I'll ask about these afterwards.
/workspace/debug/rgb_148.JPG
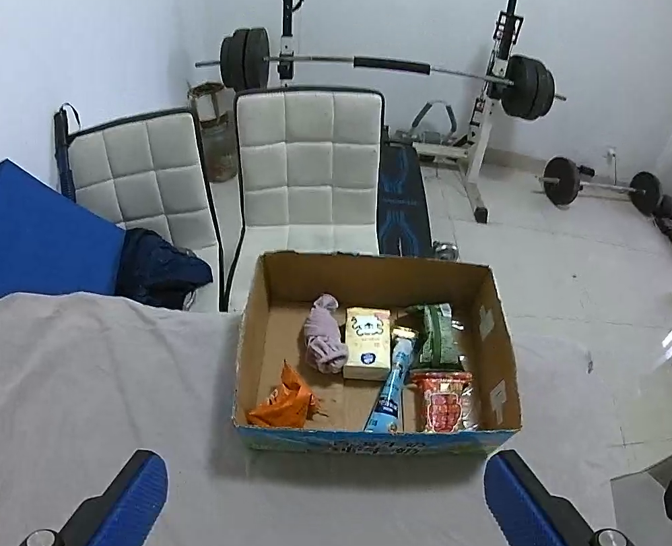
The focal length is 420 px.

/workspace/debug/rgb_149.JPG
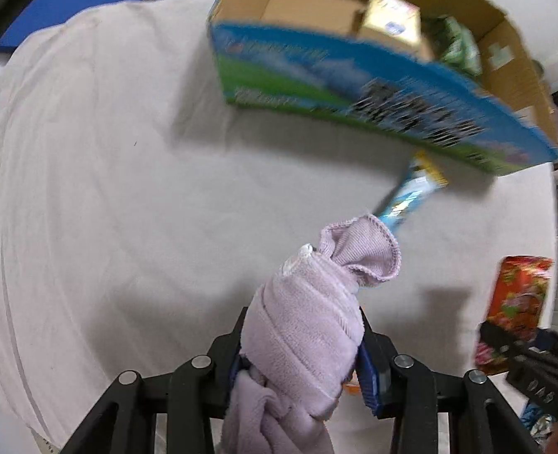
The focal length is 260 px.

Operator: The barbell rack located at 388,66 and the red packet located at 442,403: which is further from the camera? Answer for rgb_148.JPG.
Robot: The barbell rack.
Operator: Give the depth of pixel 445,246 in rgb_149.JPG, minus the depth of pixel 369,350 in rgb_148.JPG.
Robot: -0.339 m.
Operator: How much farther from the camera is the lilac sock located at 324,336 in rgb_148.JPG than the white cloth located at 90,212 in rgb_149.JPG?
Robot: 0.356 m.
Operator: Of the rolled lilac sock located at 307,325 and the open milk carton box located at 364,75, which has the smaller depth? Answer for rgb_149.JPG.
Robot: The rolled lilac sock.
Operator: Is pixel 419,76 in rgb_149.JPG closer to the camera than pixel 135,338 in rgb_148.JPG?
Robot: Yes.
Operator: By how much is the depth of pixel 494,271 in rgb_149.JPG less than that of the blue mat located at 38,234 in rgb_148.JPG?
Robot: 0.531 m.
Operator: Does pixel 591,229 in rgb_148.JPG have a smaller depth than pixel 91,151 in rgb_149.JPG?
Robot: No.
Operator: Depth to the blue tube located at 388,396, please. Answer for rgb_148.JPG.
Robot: Approximately 0.524 m.
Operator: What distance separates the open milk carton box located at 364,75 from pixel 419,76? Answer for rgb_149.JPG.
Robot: Approximately 0.037 m.
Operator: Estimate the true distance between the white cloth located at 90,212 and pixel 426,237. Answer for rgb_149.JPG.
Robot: Approximately 0.322 m.
